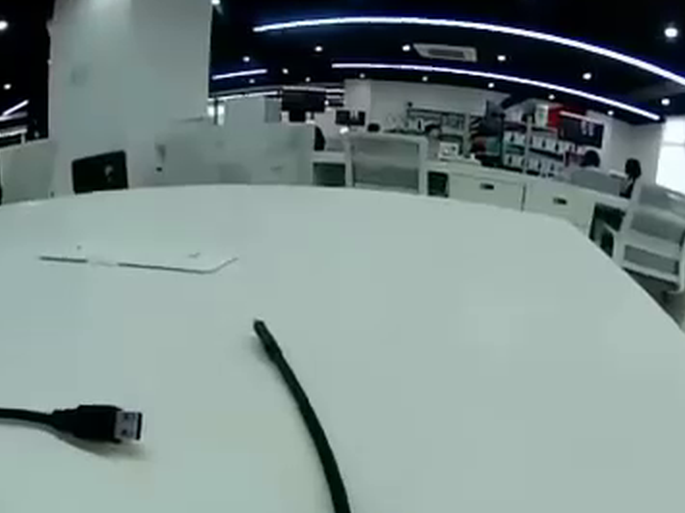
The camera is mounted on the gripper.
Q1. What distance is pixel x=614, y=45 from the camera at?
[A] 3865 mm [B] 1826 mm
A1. [A]

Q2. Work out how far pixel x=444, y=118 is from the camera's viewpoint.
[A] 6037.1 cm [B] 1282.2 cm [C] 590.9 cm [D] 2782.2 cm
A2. [C]

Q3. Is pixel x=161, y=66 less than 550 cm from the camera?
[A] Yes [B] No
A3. [A]

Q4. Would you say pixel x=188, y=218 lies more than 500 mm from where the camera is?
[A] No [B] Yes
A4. [B]

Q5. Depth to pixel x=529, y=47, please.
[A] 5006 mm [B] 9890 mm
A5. [A]

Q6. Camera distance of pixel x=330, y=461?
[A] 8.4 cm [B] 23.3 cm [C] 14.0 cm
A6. [C]

